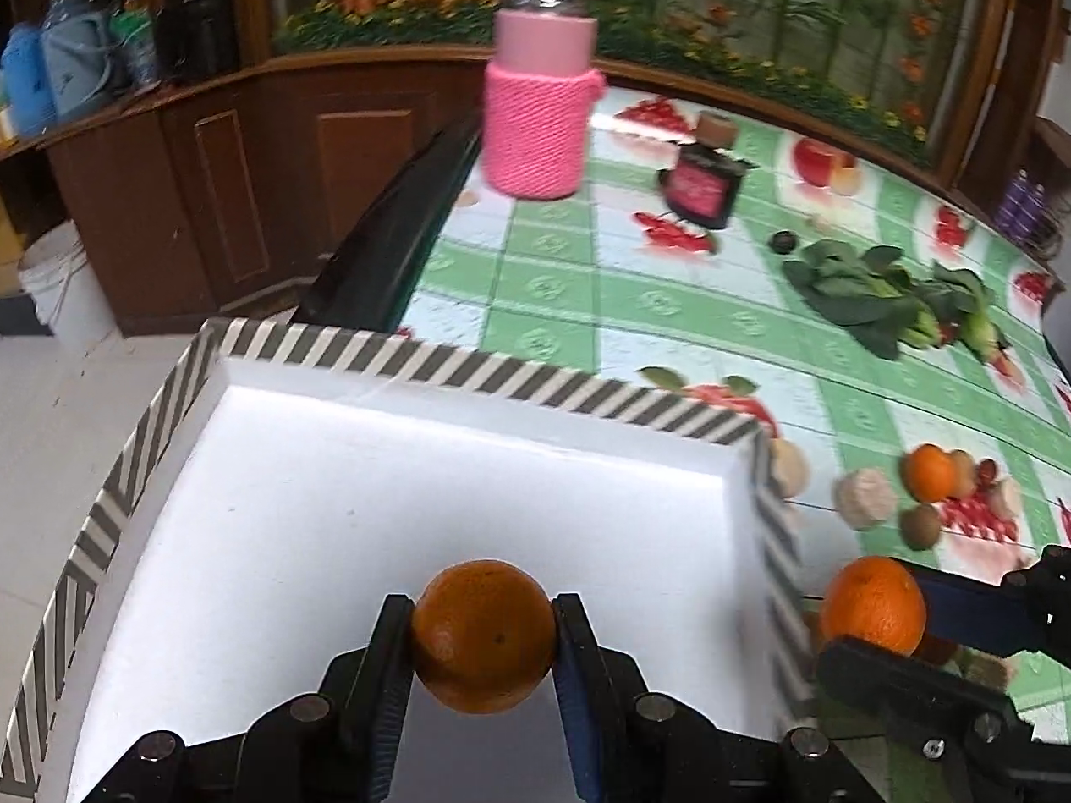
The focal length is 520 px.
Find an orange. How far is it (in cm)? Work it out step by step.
Position in the image: (480, 620)
Edge pixels: (412, 636), (554, 636)
Apparent size = 554 − 412 = 142 px
True size ≈ 2.9 cm
Distance = focal length × true size / apparent size = 520 × 2.9 / 142 = 10.6 cm
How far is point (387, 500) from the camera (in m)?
0.184
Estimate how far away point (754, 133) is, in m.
0.386
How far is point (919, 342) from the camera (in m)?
0.284
